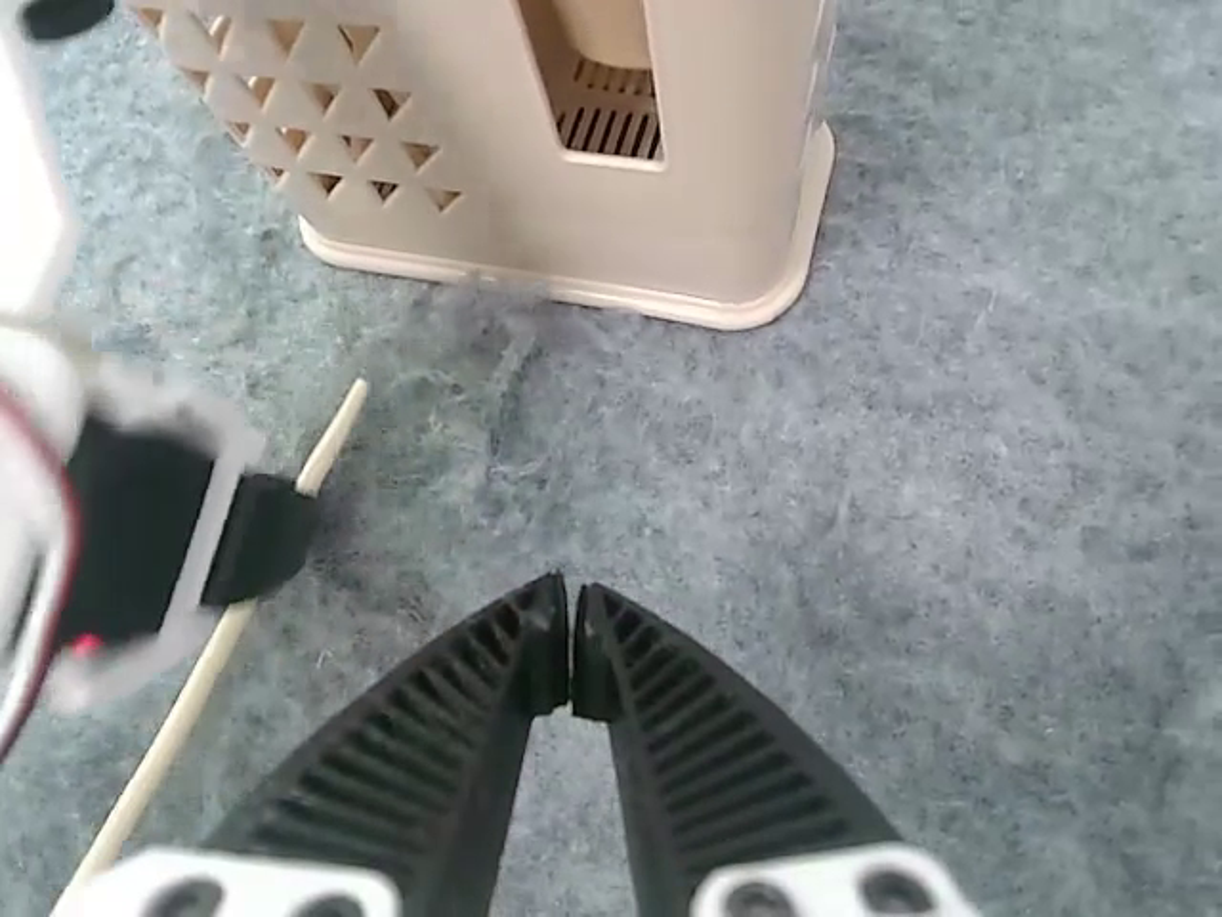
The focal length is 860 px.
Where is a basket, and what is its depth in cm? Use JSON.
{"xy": [575, 191], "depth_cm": 17.9}
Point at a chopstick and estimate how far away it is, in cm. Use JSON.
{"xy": [193, 690], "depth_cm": 19.7}
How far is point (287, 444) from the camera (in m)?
0.216
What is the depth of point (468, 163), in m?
0.181
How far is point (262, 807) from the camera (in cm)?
8.4
